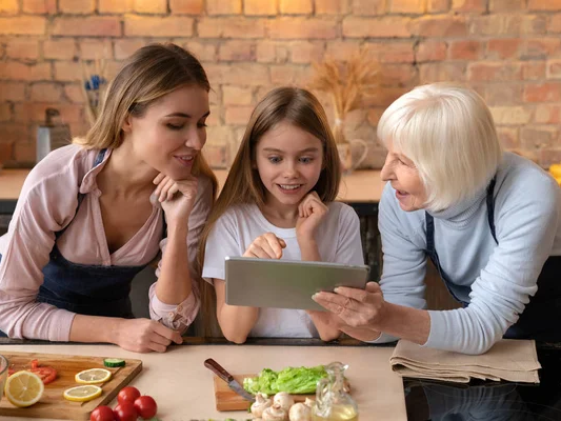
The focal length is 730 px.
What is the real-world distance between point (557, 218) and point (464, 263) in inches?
10.4

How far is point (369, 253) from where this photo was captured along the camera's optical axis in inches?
122

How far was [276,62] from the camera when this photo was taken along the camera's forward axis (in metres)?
3.63

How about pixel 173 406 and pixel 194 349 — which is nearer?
pixel 173 406

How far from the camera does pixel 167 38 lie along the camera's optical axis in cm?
365

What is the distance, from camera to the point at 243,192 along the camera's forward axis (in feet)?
6.82

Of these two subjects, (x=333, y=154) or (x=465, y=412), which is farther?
(x=333, y=154)

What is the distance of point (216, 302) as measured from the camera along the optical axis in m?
2.15

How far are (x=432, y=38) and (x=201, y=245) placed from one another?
202 cm

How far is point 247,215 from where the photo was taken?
2083 mm

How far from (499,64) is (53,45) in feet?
7.34

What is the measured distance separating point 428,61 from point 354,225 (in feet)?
5.75

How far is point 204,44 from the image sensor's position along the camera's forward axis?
12.0 ft

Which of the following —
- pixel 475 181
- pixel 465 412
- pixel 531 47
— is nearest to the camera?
pixel 465 412

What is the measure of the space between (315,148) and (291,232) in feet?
0.82

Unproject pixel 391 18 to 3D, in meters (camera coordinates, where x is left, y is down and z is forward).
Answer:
(-0.54, -0.94, 3.54)

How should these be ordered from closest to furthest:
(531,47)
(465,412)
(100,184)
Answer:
(465,412) → (100,184) → (531,47)

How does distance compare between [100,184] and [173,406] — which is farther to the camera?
[100,184]

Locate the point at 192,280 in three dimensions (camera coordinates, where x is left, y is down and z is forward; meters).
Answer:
(0.25, 0.20, 2.04)

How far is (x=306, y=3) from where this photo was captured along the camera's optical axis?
3.55 m

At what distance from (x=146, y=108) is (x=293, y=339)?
0.71 m

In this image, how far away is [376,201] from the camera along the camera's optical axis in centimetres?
295

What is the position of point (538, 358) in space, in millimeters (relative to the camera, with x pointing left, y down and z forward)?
(-576, 330, 1613)
